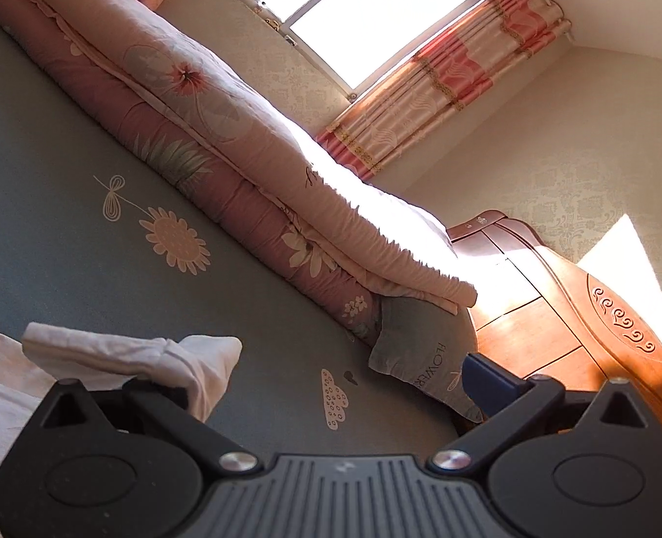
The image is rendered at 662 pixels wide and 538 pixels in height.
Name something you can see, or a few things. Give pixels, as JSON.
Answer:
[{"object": "sleeve", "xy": [154, 360]}]

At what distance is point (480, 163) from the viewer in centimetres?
198.4

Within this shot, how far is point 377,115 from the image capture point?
206.2 centimetres

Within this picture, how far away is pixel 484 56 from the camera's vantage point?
1.897 m

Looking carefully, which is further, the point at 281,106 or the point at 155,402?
the point at 281,106

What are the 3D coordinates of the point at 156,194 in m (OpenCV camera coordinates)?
(-0.329, -0.139, 0.620)

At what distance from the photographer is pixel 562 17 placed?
5.695 ft

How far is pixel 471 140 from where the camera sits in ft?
7.170

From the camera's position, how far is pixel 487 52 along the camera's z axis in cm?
188.3

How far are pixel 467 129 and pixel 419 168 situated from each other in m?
0.442

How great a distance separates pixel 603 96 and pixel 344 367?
2.032 metres

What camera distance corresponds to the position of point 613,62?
4.919ft

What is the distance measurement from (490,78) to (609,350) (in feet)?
6.163

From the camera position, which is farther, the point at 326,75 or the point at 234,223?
the point at 326,75

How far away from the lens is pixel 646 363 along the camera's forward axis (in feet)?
2.318

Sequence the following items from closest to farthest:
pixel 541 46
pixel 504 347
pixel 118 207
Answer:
pixel 118 207
pixel 504 347
pixel 541 46

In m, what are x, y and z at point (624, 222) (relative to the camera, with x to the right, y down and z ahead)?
(1.141, -0.183, 1.071)

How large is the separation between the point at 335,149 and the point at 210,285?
174.8cm
